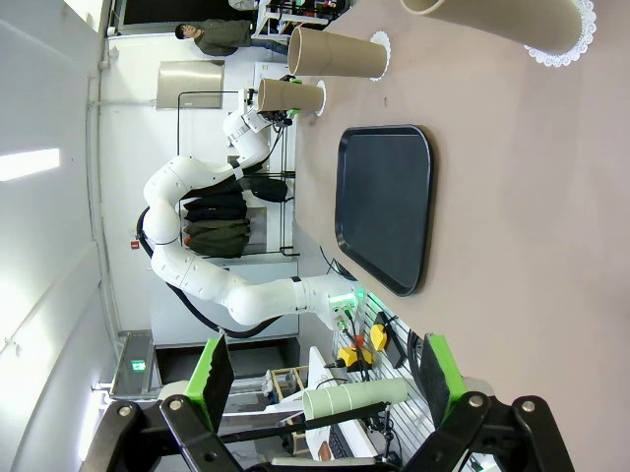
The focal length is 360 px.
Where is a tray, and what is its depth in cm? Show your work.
Position in the image: (386, 161)
Endpoints: (379, 280), (387, 126)
Size in the image = √((387 - 379)² + (280 - 126)²) = 154 px
Actual size ≈ 26.5 cm
Distance = focal length · actual size / size in the image = 360 · 26.5 / 154 = 61.9 cm
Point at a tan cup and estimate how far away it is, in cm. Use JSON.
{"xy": [318, 53], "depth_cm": 50.4}
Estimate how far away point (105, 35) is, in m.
3.25
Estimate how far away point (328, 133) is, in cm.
85.3
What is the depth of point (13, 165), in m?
1.78
